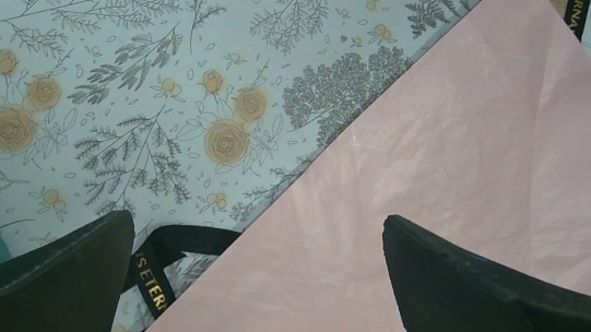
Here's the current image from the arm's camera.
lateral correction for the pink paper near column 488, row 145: Right: 22.3 centimeters
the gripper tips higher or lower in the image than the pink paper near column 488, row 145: Lower
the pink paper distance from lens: 41.4 centimeters
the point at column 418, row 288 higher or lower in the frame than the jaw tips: Lower
